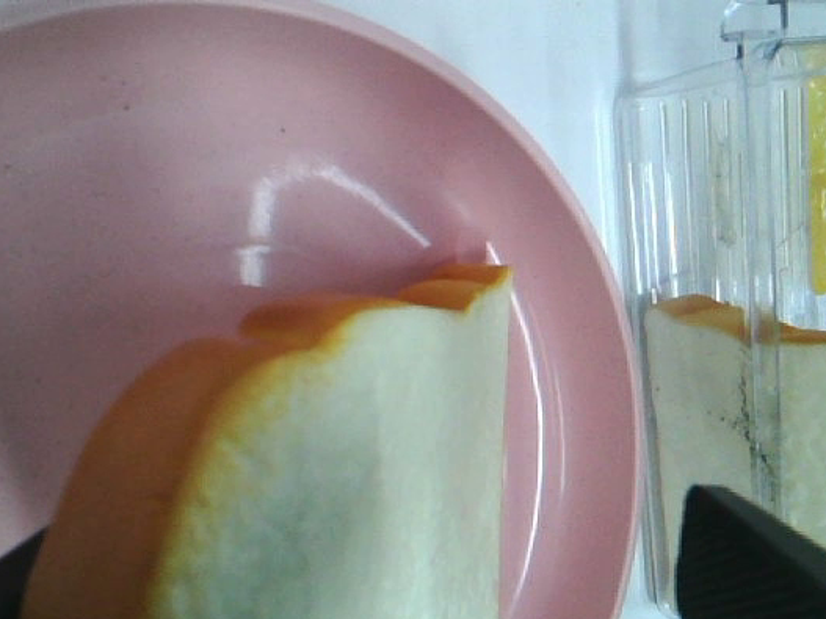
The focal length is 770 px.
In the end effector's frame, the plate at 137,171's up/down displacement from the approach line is 2.0 inches up.
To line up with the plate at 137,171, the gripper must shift left.
